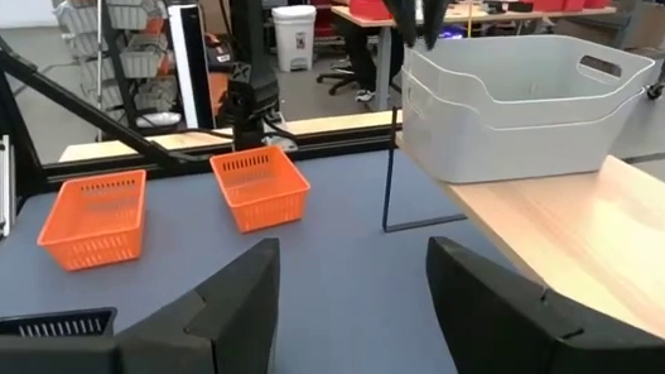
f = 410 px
From where this photo was taken, how far away is the point at (396, 57)?
It's 285.4 cm away.
Measure the point at (653, 269) to the point at (396, 57), straight line.
roughly 274.3 cm
Checking: how far is the point at (505, 353) from my camera right now?
Depth: 7.2 cm.
how far apart the point at (270, 6) and the point at (369, 308)
Roughly 378.6 cm.
